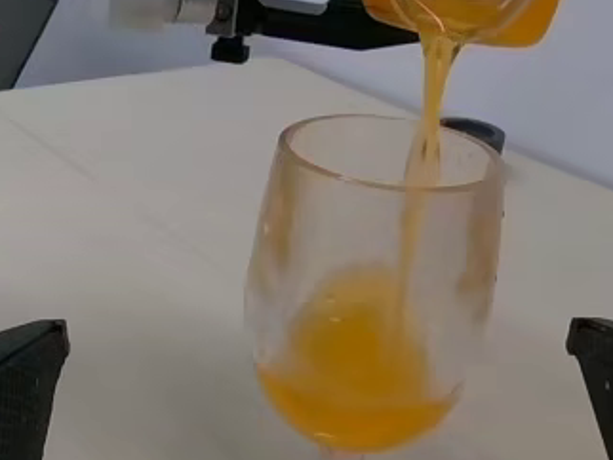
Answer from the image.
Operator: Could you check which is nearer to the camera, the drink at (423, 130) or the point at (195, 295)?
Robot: The drink at (423, 130).
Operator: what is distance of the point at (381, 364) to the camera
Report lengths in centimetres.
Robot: 18.8cm.
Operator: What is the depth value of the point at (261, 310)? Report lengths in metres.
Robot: 0.202m.
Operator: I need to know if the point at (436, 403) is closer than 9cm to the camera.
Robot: No.
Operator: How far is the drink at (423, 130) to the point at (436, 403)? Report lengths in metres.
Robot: 0.072m.
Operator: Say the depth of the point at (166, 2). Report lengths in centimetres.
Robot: 19.2cm.
